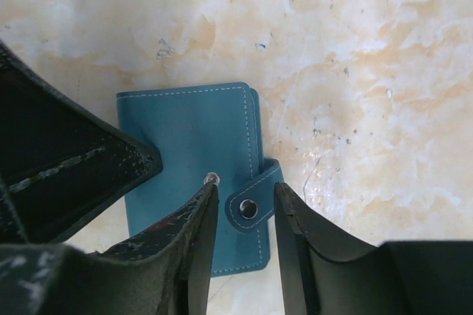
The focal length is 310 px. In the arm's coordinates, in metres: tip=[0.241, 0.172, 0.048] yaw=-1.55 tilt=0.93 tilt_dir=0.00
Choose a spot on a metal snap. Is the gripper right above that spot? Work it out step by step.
Metal snap: pixel (247, 207)
Going straight down, the gripper lands at: (246, 184)
Gap right in the picture: about 0.001 m
Gap up in the picture: about -0.012 m
Picture right, in the arm's axes = (cos(yaw), sin(yaw)) = (cos(-1.55), sin(-1.55)) = (0.021, -1.000)
Picture up, in the arm's axes = (-sin(yaw), cos(yaw)) = (1.000, 0.021)
Move = gap right * picture right + gap up * picture up = 0.001 * (0.021, -1.000) + (-0.012) * (1.000, 0.021) = (-0.012, -0.001) m
Goal = tip + move = (0.241, 0.172) + (-0.012, -0.001) = (0.229, 0.171) m
Length of the move = sqrt((-0.012)^2 + (-0.001)^2) = 0.012 m
Lined up (within 0.02 m)? 0.012 < 0.02, so yes
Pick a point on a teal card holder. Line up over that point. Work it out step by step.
Teal card holder: pixel (197, 122)
Going straight down, the gripper lands at: (246, 184)
Gap right in the picture: about -0.027 m
Gap up in the picture: about 0.035 m
Picture right, in the arm's axes = (cos(yaw), sin(yaw)) = (cos(-1.55), sin(-1.55)) = (0.021, -1.000)
Picture up, in the arm's axes = (-sin(yaw), cos(yaw)) = (1.000, 0.021)
Move = gap right * picture right + gap up * picture up = -0.027 * (0.021, -1.000) + 0.035 * (1.000, 0.021) = (0.034, 0.028) m
Goal = tip + move = (0.241, 0.172) + (0.034, 0.028) = (0.275, 0.200) m
Length of the move = sqrt(0.034^2 + 0.028^2) = 0.044 m
Already lined up (within 0.02 m)? 0.044 >= 0.02, so no
